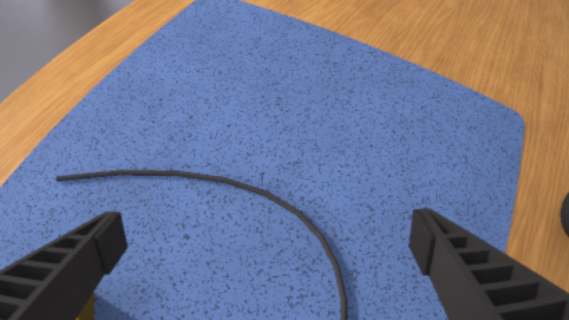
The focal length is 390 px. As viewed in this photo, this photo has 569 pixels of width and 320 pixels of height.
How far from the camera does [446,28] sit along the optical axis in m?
0.330

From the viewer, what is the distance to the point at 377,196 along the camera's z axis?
22.5cm

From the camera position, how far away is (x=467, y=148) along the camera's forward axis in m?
0.249

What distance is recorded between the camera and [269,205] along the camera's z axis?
8.62 inches

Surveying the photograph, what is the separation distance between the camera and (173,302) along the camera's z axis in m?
0.184

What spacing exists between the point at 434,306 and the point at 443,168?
92 mm

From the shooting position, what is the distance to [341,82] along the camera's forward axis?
277 mm

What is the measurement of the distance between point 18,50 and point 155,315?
1.766 meters

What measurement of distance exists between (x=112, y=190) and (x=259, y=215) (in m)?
0.091

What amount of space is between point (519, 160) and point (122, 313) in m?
0.274

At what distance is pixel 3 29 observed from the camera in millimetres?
1513

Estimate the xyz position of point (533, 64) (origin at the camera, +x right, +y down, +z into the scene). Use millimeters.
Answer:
(239, -91, 312)

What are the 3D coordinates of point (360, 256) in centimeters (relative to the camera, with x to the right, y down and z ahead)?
(4.1, 5.2, 20.3)

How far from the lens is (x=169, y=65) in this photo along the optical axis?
0.281 metres

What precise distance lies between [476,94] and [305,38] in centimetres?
14.6

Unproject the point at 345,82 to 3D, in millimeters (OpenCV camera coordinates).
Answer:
(44, -57, 278)

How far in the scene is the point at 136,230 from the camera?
0.206 metres
